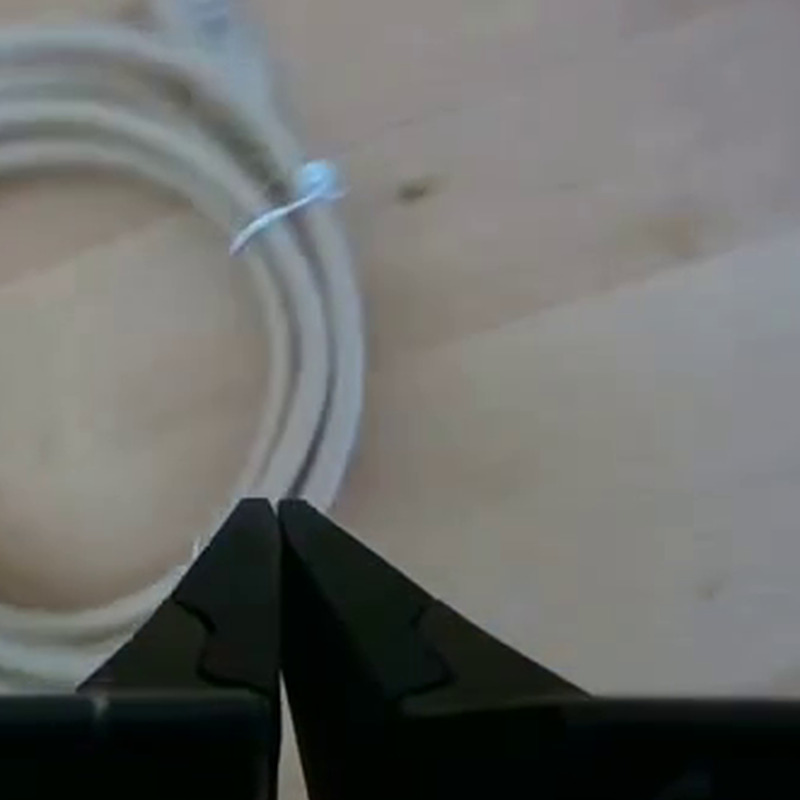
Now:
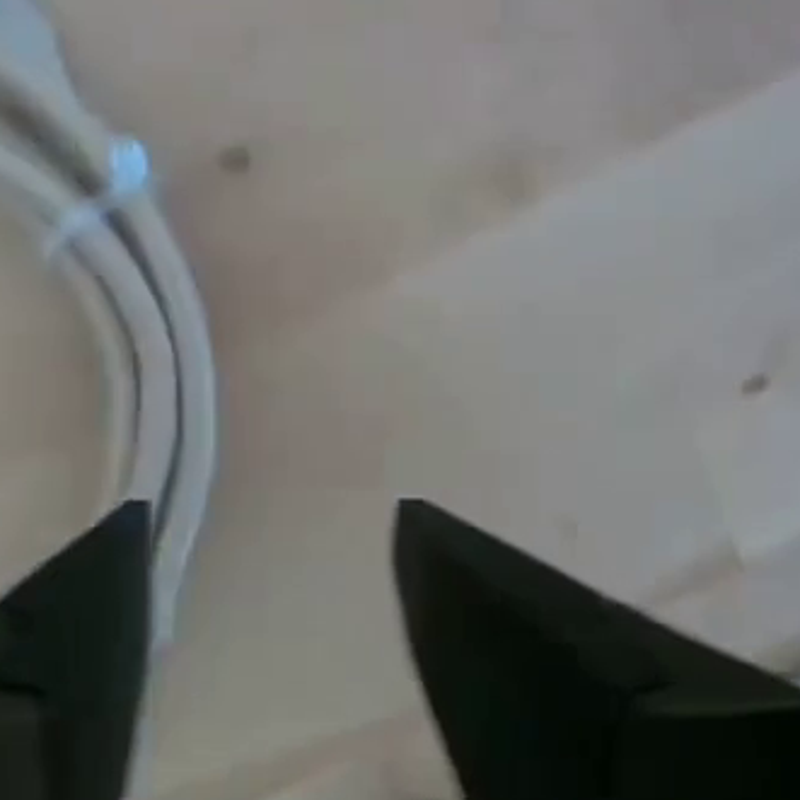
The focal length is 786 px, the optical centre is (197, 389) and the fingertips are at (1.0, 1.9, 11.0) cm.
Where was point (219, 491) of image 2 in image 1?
[350, 486]
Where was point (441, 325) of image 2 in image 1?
[593, 363]
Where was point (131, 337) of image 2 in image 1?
[295, 326]
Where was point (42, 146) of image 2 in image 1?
[243, 154]
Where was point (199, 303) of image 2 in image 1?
[359, 308]
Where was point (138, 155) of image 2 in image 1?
[325, 170]
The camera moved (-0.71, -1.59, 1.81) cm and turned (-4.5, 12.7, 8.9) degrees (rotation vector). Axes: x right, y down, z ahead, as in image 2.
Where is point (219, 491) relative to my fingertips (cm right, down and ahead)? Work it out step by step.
In image 1: (350, 486)
Lens distortion: small
Without the rotation = (350, 486) rotated by (4.5, -12.7, -8.9) degrees = (182, 412)
Shift in y = 412 − 491 = -79 px
Pixels from centre = 412 − 389 = 23 px
Depth = (focal length × move down − pixels from centre × move ahead) ÷ shift = (786 × (-1.59) − 23 × 1.81) ÷ (-79) = (-1249.74 − 41.63) ÷ (-79) = -1291.37 ÷ (-79) = 16.3 cm
Right of the camera = (x − centre x) × depth ÷ focal length = (219 − 197) × 16.3 ÷ 786 = 0.5 cm
Down from the camera = (y − centre y) × depth ÷ focal length = (491 − 389) × 16.3 ÷ 786 = 2.1 cm
Offset = (right, down, depth) − fingertips = (0.5, 2.1, 16.3) − (1.0, 1.9, 11.0) = (-0.5, 0.2, 5.3) cm
Is that point where the fingertips would close? no
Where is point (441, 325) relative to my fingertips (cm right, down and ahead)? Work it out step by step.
In image 1: (593, 363)
Lens distortion: small
Without the rotation = (593, 363) rotated by (4.5, -12.7, -8.9) degrees = (384, 262)
Shift in y = 262 − 325 = -63 px
Pixels from centre = 262 − 389 = -127 px
Depth = (focal length × move down − pixels from centre × move ahead) ÷ shift = (786 × (-1.59) − (-127) × 1.81) ÷ (-63) = (-1249.74 − (-229.87)) ÷ (-63) = -1019.87 ÷ (-63) = 16.2 cm
Right of the camera = (x − centre x) × depth ÷ focal length = (441 − 197) × 16.2 ÷ 786 = 5.0 cm
Down from the camera = (y − centre y) × depth ÷ focal length = (325 − 389) × 16.2 ÷ 786 = -1.3 cm
Offset = (right, down, depth) − fingertips = (5.0, -1.3, 16.2) − (1.0, 1.9, 11.0) = (4.0, -3.2, 5.2) cm
Is that point where the fingertips would close? no
